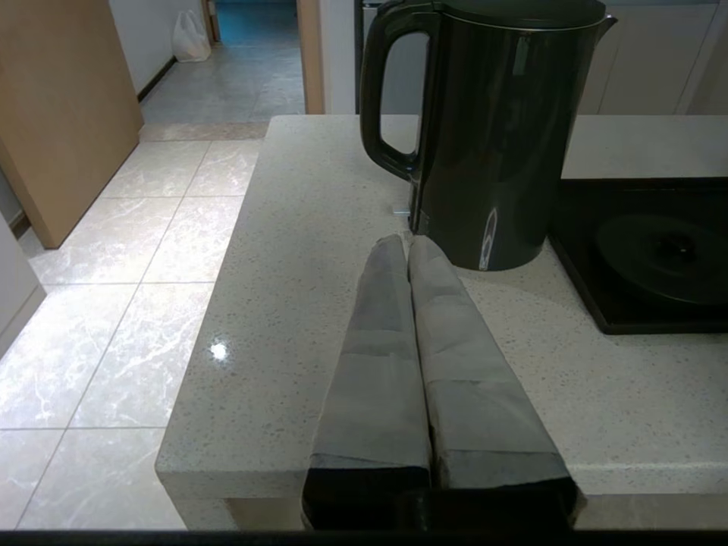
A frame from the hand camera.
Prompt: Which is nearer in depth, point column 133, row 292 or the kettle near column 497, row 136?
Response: kettle near column 497, row 136

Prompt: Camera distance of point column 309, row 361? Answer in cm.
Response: 39.3

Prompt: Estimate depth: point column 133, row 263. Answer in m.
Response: 1.921

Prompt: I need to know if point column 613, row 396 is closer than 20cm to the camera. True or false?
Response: False.

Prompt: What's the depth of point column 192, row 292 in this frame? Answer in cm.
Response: 177.6

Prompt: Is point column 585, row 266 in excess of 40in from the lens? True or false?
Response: False.

